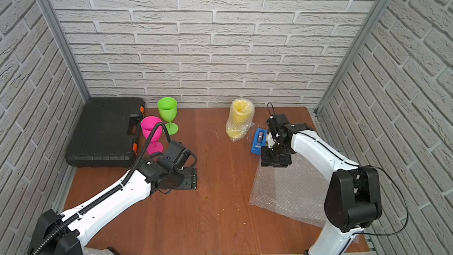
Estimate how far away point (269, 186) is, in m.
0.95
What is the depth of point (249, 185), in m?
0.97
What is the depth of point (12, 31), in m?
0.71
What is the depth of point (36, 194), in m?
0.84
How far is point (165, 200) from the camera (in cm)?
91.8
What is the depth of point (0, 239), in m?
0.68
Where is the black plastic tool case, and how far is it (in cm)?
(106, 132), 103.9 cm
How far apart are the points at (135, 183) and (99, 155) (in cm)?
49.7
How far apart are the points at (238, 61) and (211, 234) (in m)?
0.72
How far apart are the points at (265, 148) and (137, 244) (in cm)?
55.9
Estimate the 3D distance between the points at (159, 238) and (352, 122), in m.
0.92
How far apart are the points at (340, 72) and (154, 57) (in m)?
0.82
